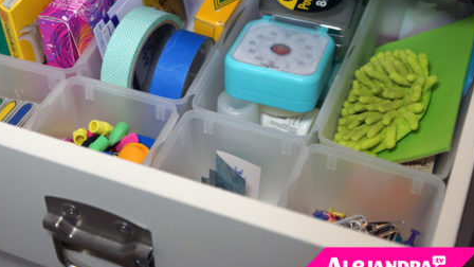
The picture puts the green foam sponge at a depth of 72.8 centimeters.
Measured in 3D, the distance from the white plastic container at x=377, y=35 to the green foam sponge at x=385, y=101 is 7.9 centimeters.
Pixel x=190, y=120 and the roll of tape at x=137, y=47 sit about 6.7 centimeters from each other.
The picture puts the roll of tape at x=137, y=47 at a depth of 72.5 centimeters.
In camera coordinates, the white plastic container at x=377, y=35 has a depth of 78.8 centimeters.
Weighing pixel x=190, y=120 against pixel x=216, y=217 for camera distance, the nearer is pixel x=216, y=217.
